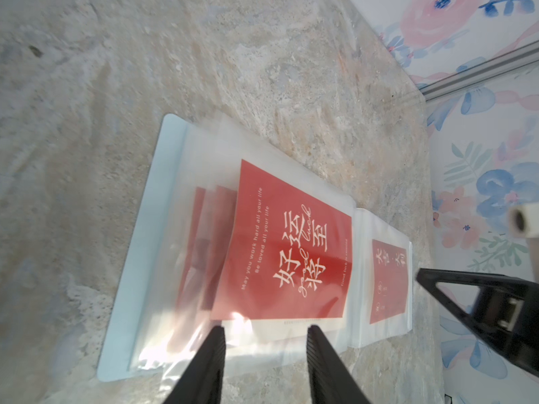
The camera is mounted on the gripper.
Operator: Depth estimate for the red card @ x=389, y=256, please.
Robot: The red card @ x=389, y=256 appears at a camera distance of 325mm.
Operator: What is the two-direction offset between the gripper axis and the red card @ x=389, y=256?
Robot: The in-plane displacement from the gripper axis to the red card @ x=389, y=256 amounts to 177mm to the right and 119mm down.
